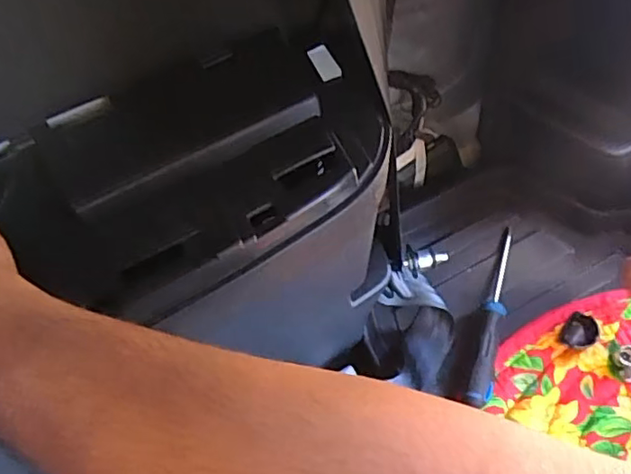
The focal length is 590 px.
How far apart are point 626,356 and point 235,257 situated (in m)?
0.46

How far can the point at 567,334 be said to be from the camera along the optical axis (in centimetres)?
60.0

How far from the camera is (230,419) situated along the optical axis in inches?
6.48

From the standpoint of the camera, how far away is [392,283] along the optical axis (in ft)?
1.72

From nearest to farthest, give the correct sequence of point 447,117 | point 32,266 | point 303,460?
point 303,460 → point 32,266 → point 447,117

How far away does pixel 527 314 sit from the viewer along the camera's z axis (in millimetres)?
636

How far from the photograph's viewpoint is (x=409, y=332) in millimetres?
626

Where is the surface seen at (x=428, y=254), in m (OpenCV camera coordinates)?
(0.112, 0.017, 0.572)

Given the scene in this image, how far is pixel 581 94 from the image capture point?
53.9 centimetres

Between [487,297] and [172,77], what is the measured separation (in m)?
0.44

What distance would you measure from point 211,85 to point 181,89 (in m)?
0.02

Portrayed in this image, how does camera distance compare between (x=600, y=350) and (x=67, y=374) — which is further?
(x=600, y=350)

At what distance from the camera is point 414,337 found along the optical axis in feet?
2.04

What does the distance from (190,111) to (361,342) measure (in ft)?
1.13

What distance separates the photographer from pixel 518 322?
63.4 centimetres

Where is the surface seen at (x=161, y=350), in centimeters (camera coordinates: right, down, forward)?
(-5.1, 3.8, 19.6)

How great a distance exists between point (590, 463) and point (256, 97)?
25.0 centimetres

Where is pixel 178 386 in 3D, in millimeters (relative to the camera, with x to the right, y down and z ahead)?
(-41, 45, 179)

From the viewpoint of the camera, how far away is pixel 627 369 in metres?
0.58

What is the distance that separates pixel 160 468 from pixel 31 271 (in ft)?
0.50

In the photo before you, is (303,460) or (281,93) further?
(281,93)

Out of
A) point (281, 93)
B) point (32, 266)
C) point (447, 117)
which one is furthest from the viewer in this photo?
point (447, 117)

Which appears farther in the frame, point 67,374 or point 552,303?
point 552,303
